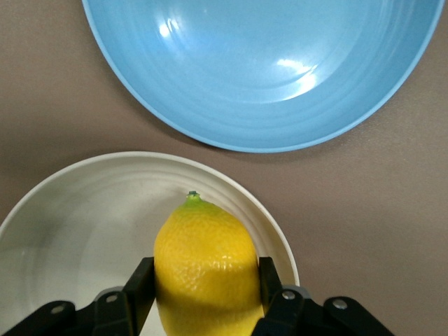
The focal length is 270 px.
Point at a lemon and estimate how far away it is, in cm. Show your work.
Pixel: (206, 260)
Edge pixels: (155, 266), (257, 261)
Span in the image = √((257 − 155)² + (266 − 261)²) = 102 px
Actual span ≈ 5.2 cm
Depth = focal length × actual span / span in the image = 270 × 5.2 / 102 = 13.8 cm
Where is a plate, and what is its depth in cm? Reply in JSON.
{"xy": [267, 76], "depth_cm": 16.6}
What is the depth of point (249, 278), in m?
0.133
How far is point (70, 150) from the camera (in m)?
0.178
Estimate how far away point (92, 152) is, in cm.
17.9
